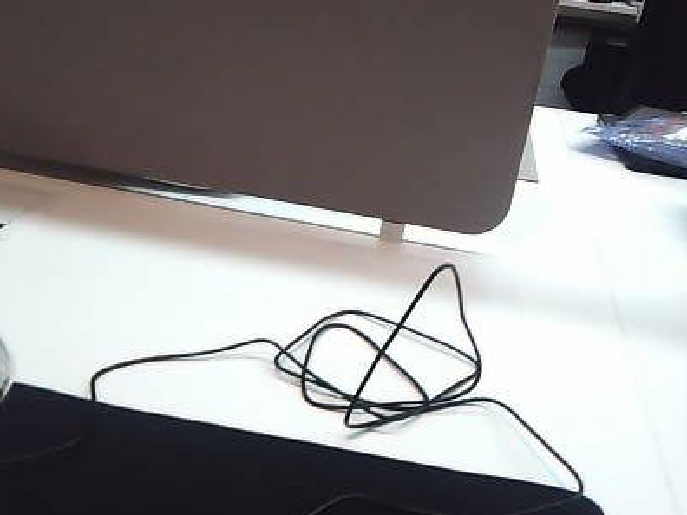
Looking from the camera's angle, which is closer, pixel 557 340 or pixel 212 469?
pixel 212 469

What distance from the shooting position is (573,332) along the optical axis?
631 millimetres

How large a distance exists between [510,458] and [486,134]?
1.061ft

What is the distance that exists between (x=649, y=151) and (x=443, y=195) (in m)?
0.54

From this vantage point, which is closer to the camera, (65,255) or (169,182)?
(65,255)

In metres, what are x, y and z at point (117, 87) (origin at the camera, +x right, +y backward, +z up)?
(-0.211, -0.737, 0.158)

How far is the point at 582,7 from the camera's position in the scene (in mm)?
3700

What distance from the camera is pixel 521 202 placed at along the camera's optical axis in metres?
0.92

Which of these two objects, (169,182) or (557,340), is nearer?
(557,340)

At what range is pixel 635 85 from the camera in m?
3.21

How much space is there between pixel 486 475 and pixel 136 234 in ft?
1.28

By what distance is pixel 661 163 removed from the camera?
3.706ft

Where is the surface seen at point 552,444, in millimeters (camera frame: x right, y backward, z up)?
(129, -486, -116)

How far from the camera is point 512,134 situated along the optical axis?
2.272 feet

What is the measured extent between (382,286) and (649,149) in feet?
2.12

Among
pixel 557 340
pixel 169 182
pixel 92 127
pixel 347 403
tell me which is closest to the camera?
pixel 347 403

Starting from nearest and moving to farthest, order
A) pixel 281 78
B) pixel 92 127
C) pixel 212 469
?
pixel 212 469 → pixel 281 78 → pixel 92 127

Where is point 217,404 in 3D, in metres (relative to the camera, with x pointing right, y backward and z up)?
(-0.077, -0.478, -0.090)

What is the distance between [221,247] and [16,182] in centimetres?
23.5

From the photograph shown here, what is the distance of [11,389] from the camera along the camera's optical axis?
0.46 meters

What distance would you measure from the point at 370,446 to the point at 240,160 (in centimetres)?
36.8

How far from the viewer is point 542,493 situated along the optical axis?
0.43 meters

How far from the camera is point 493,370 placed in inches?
22.04
